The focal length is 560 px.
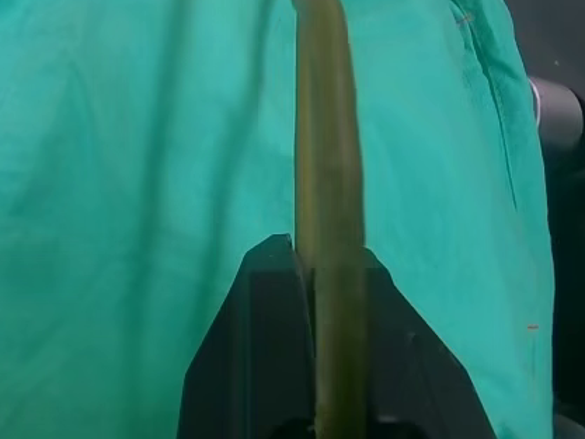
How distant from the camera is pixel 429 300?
6.47 inches

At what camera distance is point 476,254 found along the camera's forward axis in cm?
17.7

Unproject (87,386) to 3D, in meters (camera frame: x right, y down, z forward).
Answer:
(-0.053, 0.043, 0.142)

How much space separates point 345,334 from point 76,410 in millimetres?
100

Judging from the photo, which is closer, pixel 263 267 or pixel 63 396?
pixel 263 267

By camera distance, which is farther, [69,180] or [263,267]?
[69,180]

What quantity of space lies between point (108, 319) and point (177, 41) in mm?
91

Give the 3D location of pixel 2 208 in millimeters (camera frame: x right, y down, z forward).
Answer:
(-83, -3, 153)

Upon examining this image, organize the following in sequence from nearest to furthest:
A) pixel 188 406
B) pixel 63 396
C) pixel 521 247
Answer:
pixel 188 406
pixel 63 396
pixel 521 247

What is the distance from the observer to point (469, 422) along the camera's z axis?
0.062 meters

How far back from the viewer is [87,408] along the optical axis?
0.140 metres

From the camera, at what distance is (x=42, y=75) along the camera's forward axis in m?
0.168

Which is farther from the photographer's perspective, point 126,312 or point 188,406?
point 126,312

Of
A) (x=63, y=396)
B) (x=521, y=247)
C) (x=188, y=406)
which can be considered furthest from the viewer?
(x=521, y=247)

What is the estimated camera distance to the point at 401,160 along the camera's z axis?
0.171 m

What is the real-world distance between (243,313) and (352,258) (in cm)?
1.7

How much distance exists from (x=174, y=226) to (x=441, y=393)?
11.0 cm

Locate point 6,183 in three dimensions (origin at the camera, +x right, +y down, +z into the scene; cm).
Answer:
(-8.3, -1.1, 15.6)

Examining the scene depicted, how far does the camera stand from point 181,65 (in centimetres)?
17.5

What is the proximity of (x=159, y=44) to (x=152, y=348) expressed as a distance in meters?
0.096

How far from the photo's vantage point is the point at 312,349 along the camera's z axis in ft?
0.221

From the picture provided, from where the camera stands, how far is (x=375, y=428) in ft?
0.201

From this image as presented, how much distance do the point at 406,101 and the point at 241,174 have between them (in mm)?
57
